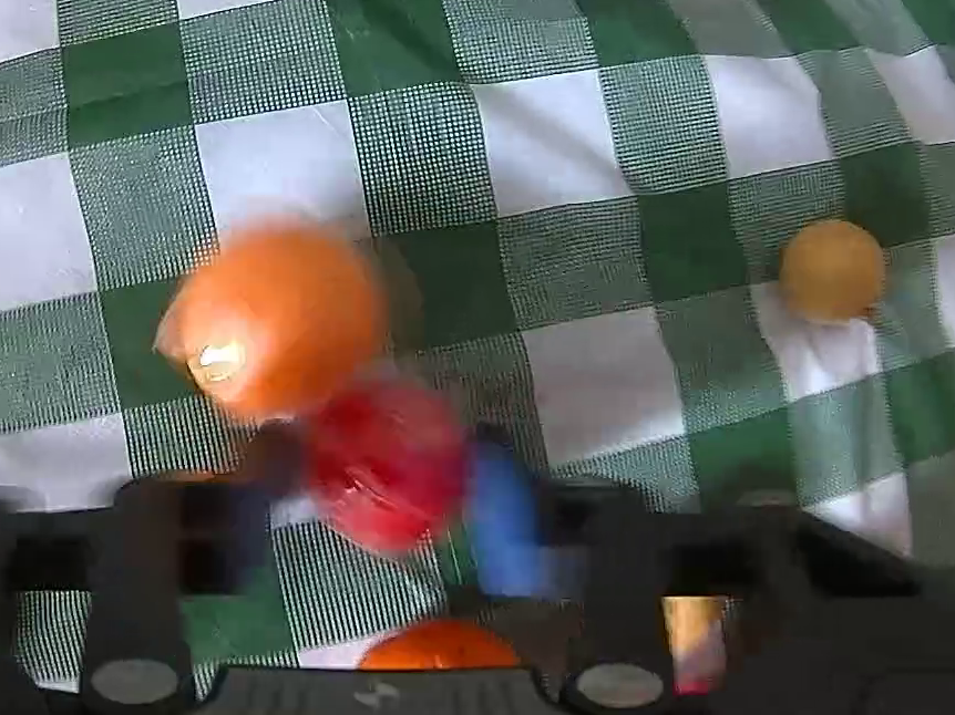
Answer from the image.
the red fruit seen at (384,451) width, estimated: 28 mm
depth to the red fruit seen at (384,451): 135 mm
